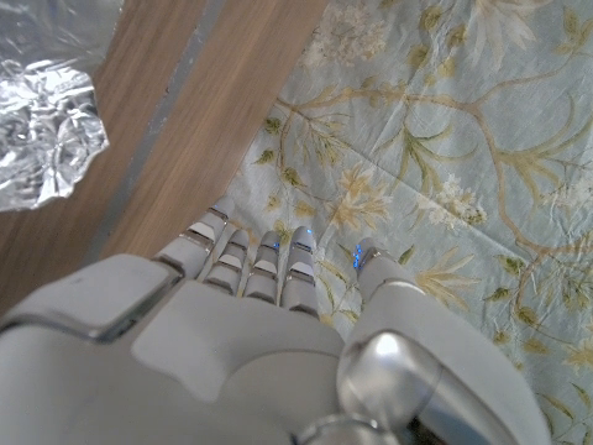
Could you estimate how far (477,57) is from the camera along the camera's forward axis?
40.5 cm

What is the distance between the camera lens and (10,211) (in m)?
0.13

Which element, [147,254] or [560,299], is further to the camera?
[560,299]

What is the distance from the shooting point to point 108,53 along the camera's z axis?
0.14 meters

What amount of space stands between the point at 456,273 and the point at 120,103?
0.48 metres

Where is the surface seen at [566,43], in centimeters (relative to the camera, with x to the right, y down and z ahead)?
(35.2, -21.5, 38.7)

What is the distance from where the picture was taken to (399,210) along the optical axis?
438 mm

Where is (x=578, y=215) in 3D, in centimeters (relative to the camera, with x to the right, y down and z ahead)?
(40.0, -0.8, 41.4)

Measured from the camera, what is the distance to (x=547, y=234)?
0.42 meters

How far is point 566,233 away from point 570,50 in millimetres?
227

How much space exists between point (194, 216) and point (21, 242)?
0.23 m

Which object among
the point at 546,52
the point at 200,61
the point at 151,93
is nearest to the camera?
the point at 151,93

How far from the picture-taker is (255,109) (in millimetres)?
379

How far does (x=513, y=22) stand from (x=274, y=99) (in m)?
0.34

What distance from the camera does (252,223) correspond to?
455 millimetres

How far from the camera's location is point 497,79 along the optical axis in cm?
40.4

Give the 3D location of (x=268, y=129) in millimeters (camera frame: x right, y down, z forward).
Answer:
(-47, -139, 446)

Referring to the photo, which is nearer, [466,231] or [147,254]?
[147,254]

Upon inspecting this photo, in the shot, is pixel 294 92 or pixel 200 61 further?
pixel 294 92

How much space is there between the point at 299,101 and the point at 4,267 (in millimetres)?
393

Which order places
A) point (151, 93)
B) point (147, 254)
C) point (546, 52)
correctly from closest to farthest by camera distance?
point (151, 93), point (147, 254), point (546, 52)

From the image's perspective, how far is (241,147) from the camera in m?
0.41

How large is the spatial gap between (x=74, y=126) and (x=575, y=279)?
2.004ft
